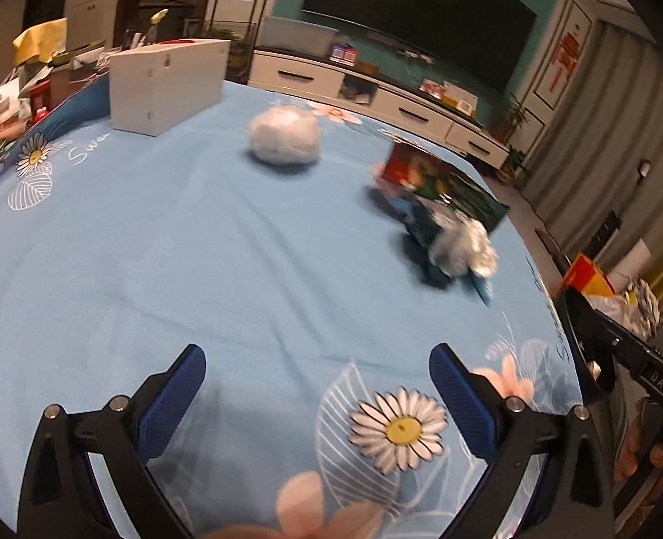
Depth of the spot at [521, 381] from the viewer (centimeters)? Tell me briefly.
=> 20.4 cm.
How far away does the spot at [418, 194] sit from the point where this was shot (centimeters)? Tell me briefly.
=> Looks like 26.2 cm.
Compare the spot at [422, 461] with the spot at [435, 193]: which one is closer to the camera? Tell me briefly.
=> Going with the spot at [422, 461].
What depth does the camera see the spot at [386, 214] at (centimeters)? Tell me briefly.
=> Around 29.6 cm.
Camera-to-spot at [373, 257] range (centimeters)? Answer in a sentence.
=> The camera is 24.4 cm from the spot at [373, 257].
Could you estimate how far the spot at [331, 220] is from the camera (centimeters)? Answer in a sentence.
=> The depth is 25.8 cm.
